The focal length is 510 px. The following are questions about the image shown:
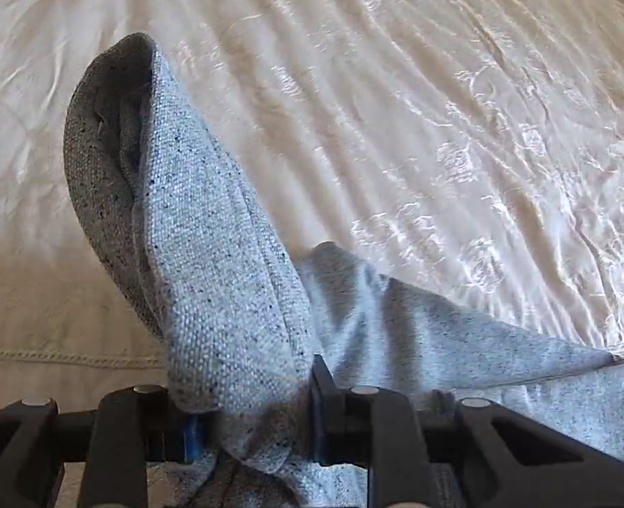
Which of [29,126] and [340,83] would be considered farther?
[340,83]

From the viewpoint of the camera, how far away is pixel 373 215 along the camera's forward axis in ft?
1.452

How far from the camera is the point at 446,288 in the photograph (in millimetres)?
425

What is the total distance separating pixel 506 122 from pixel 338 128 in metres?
0.265

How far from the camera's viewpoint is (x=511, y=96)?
0.660 metres

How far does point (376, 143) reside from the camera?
49.7 cm

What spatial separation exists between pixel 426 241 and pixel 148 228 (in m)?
0.367

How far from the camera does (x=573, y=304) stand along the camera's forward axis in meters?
0.477

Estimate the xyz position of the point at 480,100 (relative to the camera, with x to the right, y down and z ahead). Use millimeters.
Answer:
(223, -199, 620)

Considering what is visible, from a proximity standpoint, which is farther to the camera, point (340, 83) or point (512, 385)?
point (340, 83)

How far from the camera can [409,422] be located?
90 mm

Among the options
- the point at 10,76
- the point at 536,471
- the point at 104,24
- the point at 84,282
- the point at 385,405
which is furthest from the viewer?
the point at 104,24

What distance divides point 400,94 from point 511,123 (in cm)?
17.2

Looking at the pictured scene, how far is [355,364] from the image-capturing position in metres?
0.349

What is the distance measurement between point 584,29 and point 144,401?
1.273m

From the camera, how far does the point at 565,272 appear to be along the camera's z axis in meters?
0.498

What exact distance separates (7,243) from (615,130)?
0.887 meters

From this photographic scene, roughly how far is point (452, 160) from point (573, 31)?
74.6cm

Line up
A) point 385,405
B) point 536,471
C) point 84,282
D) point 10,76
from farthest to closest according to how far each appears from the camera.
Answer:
point 10,76, point 84,282, point 385,405, point 536,471

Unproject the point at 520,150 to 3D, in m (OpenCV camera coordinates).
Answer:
(0.263, -0.129, 0.591)

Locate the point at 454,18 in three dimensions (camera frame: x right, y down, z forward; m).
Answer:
(0.242, -0.385, 0.756)

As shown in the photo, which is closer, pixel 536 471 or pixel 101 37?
pixel 536 471

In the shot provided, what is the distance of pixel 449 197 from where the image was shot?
1.605ft
